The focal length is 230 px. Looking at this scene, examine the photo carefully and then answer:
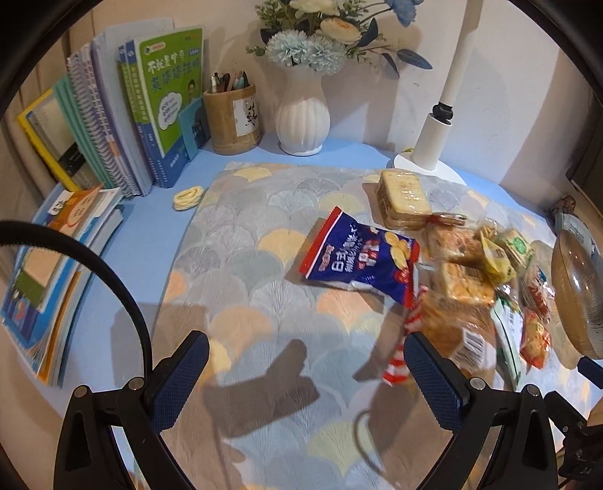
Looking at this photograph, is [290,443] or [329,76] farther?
[329,76]

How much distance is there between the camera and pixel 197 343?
0.095m

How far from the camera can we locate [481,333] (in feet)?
0.482

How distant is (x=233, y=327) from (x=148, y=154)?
0.950ft

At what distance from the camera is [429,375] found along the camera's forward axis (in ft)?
0.260

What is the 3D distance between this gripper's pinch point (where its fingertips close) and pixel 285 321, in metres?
0.086

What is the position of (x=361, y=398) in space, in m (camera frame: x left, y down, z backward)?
(-0.052, 0.117, -0.176)

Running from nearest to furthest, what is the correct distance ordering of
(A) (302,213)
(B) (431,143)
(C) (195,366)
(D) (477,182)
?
(C) (195,366) < (A) (302,213) < (B) (431,143) < (D) (477,182)

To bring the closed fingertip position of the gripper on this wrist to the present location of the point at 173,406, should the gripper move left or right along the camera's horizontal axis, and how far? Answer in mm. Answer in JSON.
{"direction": "left", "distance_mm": 48}

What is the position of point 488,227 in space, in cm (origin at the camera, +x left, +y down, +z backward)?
(-25.2, -5.2, -23.9)

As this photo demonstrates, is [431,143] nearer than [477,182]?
Yes

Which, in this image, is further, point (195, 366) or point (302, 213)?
point (302, 213)

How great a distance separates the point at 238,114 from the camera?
313 mm

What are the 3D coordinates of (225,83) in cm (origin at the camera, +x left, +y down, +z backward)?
(12.9, -30.6, -28.4)

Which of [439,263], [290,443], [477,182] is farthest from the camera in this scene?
[477,182]

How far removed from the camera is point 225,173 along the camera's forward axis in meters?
0.332

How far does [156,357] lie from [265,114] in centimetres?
44.2

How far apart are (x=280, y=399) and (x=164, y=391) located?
13.6 centimetres

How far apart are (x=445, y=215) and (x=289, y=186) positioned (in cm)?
20.8

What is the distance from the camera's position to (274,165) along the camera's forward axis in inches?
13.70

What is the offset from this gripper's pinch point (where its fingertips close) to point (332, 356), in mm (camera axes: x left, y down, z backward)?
(-28, 46, -67)

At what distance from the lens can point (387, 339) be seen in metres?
0.205

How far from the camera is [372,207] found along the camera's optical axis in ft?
0.975

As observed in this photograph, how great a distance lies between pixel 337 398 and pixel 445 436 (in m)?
0.125

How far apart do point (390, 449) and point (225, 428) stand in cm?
14.7

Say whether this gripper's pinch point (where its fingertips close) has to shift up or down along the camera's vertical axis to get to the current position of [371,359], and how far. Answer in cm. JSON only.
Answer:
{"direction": "down", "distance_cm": 5.1}

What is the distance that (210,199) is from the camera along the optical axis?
0.294m
